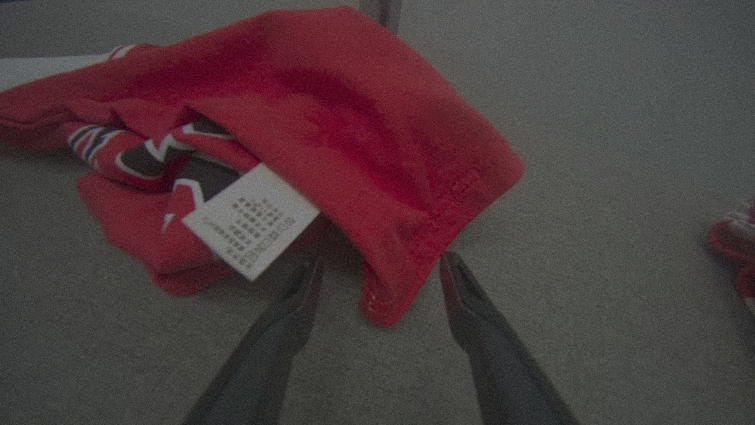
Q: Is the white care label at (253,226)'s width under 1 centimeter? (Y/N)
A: N
